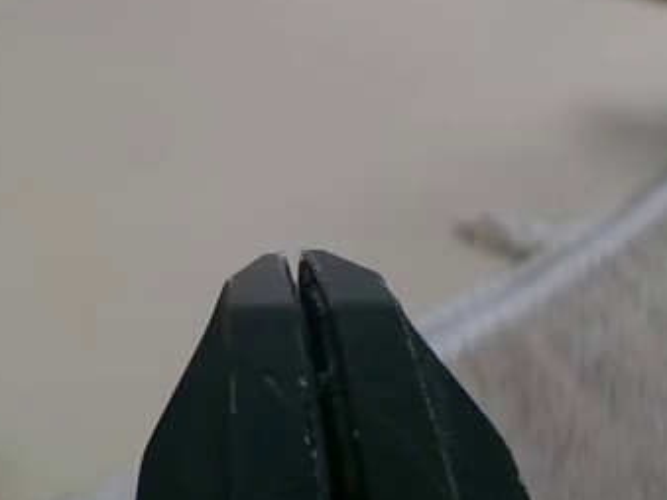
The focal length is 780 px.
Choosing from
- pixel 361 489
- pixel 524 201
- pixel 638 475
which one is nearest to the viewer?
pixel 361 489

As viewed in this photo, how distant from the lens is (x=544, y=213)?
1.024 feet

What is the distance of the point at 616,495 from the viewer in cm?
19.5

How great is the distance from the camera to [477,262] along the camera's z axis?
0.27m

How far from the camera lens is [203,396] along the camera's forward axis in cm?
6.8

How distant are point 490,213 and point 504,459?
9.34 inches

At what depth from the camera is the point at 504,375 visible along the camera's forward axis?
0.22m

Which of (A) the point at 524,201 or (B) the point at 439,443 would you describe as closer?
(B) the point at 439,443

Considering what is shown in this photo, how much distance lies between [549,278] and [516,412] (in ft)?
0.23

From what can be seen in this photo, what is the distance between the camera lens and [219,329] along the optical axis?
76 millimetres

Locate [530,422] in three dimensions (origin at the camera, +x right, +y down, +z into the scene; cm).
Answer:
(4.9, 4.4, 20.7)

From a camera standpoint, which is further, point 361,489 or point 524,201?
point 524,201

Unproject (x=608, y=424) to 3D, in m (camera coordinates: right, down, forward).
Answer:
(0.071, 0.045, 0.214)

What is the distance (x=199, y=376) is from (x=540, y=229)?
243 mm

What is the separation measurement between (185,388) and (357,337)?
0.055 ft

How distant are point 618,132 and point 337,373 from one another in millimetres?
367

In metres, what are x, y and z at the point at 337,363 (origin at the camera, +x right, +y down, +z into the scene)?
(0.000, 0.010, 0.072)

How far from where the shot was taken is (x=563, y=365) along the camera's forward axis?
230mm

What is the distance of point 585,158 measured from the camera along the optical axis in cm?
36.8

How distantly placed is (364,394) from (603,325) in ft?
0.65

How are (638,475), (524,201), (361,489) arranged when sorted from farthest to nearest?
(524,201) > (638,475) > (361,489)

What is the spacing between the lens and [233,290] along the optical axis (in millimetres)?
83
